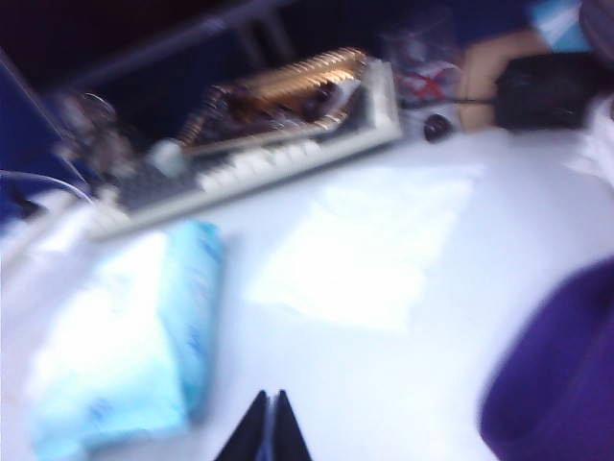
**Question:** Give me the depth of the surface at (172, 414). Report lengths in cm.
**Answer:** 27.3 cm.

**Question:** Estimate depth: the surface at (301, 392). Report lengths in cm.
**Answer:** 28.0 cm.

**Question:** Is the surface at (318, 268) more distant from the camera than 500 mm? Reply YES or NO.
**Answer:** NO.

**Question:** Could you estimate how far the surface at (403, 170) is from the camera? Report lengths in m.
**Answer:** 0.439 m.

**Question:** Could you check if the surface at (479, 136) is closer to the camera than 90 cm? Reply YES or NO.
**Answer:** YES.

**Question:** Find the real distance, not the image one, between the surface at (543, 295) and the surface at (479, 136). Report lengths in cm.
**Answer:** 21.3 cm.

